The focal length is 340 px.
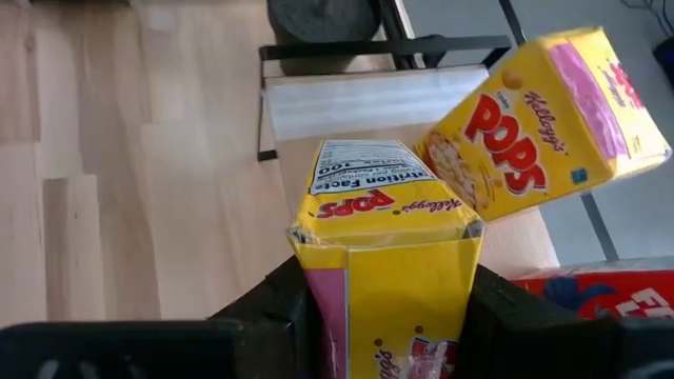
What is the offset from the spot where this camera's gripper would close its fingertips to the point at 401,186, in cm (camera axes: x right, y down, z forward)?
(0.3, -1.9, -2.7)

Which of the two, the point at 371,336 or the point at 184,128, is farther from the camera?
the point at 184,128

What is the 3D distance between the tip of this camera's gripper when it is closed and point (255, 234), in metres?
0.272

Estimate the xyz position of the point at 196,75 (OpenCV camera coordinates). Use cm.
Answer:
(-17.1, -13.3, 39.4)

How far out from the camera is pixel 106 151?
346 mm

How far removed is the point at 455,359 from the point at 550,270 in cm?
20.1

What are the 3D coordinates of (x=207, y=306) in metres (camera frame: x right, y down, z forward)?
(-0.131, 0.113, 0.328)

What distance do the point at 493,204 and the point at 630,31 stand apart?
270.3 centimetres

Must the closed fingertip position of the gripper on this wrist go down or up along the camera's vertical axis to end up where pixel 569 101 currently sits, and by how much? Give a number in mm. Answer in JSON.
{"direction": "up", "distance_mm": 57}

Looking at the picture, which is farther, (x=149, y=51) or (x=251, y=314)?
(x=149, y=51)

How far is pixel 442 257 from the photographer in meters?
0.066

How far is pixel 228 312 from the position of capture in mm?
60

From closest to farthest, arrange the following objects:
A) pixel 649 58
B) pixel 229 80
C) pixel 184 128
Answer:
1. pixel 184 128
2. pixel 229 80
3. pixel 649 58

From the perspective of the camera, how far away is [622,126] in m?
0.145

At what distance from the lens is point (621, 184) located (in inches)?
66.49

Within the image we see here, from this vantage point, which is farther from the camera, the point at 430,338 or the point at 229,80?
the point at 229,80

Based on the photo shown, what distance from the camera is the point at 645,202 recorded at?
66.59 inches

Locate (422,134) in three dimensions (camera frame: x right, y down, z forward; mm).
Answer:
(62, -44, 268)

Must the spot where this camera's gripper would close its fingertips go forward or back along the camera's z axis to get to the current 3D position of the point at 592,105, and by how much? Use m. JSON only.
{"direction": "forward", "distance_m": 0.037}

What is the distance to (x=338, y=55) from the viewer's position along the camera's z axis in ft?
0.772

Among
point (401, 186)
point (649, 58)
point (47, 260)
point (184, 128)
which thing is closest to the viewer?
point (401, 186)

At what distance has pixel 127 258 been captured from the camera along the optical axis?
32.3 cm

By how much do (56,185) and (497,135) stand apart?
1.272ft

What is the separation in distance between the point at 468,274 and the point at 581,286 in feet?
0.534

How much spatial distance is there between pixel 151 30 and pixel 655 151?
0.470m

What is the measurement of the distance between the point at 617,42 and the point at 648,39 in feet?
0.884

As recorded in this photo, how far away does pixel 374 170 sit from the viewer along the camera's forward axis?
3.67 inches
